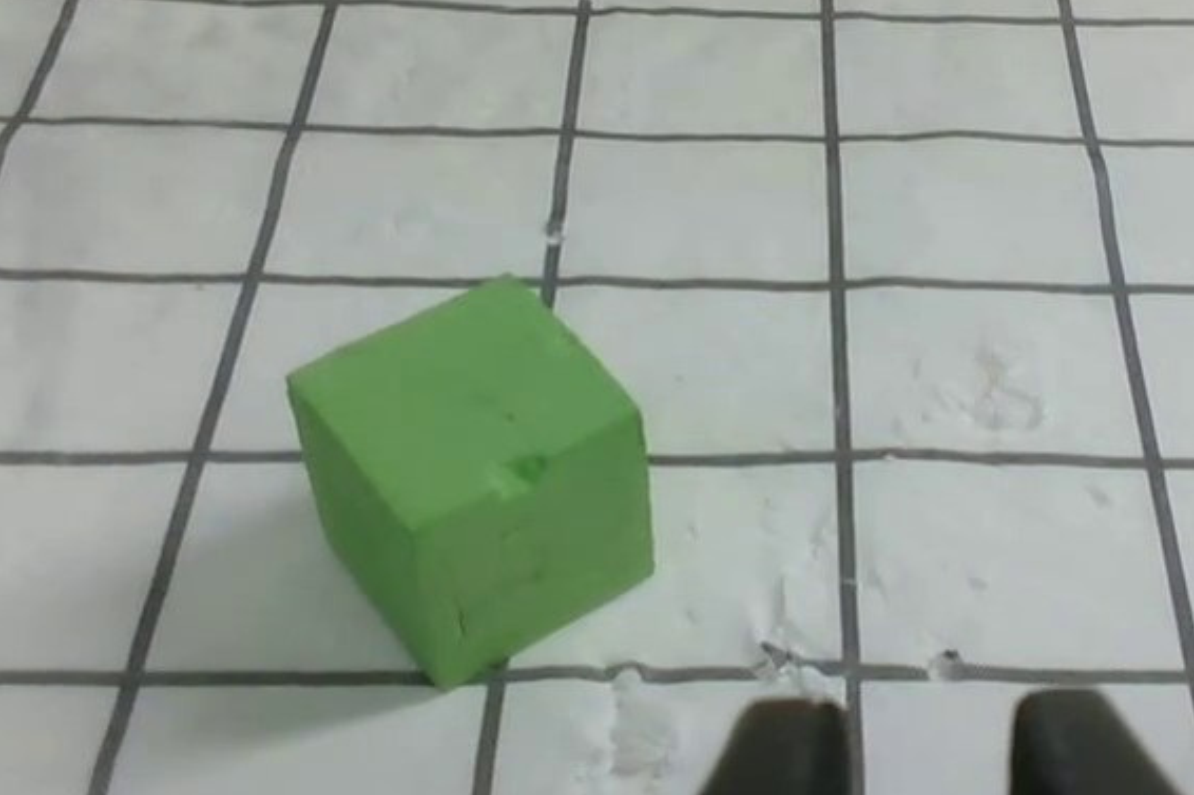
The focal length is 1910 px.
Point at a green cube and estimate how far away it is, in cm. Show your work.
Location: (473, 431)
Edges: (407, 318), (556, 628)
Size in pixels = √((556 − 407)² + (628 − 318)²) = 344 px
Physical size ≈ 4.7 cm
Distance from the camera = focal length × physical size ÷ size in pixels = 1910 × 4.7 ÷ 344 = 26.1 cm
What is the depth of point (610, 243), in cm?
32.3
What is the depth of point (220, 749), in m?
0.249
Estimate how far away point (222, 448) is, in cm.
28.7
